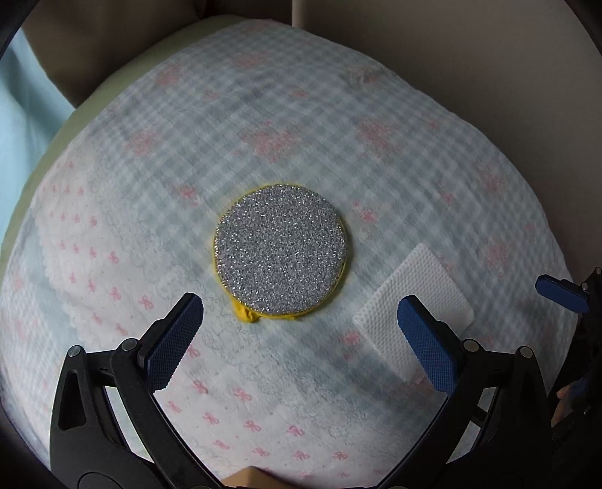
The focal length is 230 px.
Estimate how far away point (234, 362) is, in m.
0.165
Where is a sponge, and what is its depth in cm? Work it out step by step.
Location: (280, 254)
Edge pixels: (219, 282), (342, 221)
Span in pixels = √((342 - 219)² + (282 - 221)²) = 137 px
Physical span ≈ 10.5 cm
Depth = focal length · physical span / span in pixels = 230 · 10.5 / 137 = 17.6 cm
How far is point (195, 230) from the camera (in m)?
0.189
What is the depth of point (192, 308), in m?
0.096
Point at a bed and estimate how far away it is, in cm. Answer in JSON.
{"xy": [150, 210], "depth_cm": 19.0}
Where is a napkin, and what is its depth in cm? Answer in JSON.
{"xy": [423, 276], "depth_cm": 18.2}
